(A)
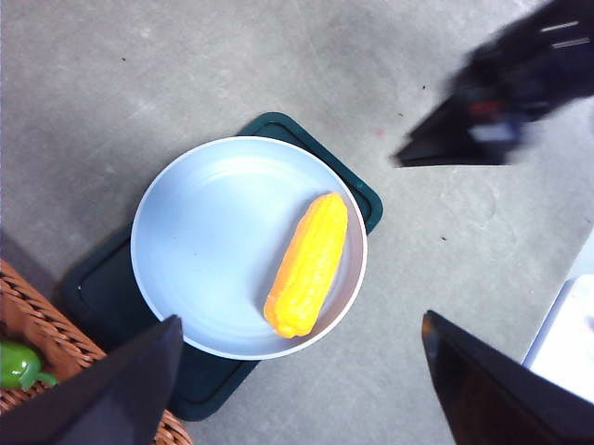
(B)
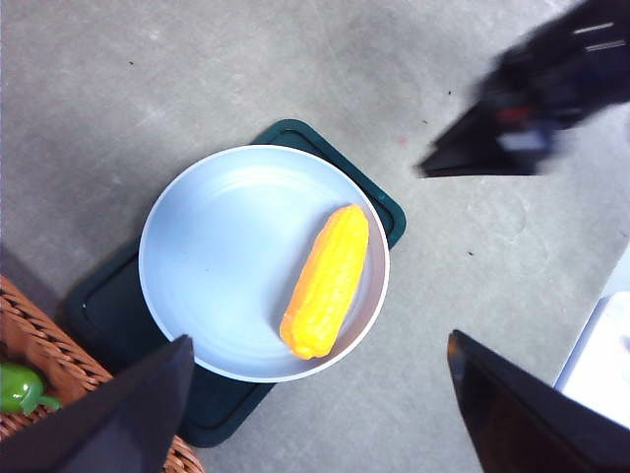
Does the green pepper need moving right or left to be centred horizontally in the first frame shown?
right
